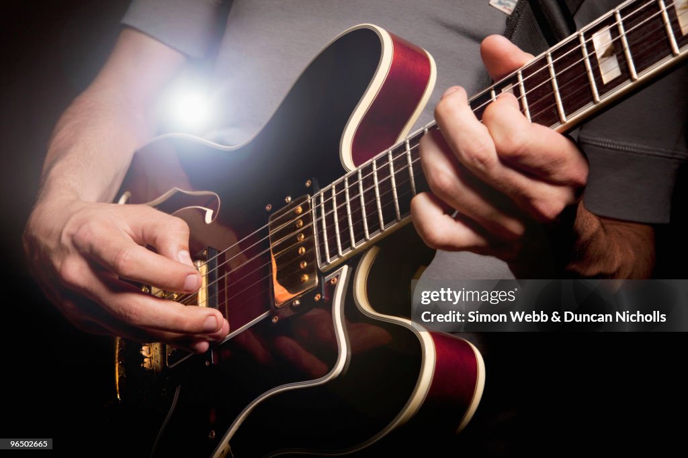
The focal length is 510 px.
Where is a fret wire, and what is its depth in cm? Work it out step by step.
Position in the image: (377, 196)
Opposite edges: (373, 160), (381, 232)
Size in the image = √((381 - 373)² + (232 - 160)²) = 72 px
True size ≈ 5.0 cm
Distance from the camera = focal length × true size / size in the image = 510 × 5.0 / 72 = 35.4 cm
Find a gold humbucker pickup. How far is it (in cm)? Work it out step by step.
Position in the image: (292, 250)
Opposite edges: (288, 301), (295, 199)
Size in the image = √((295 - 288)² + (301 - 199)²) = 102 px
True size ≈ 7.9 cm
Distance from the camera = focal length × true size / size in the image = 510 × 7.9 / 102 = 39.5 cm
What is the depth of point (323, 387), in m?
0.368
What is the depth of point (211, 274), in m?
0.442
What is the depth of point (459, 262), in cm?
48.2
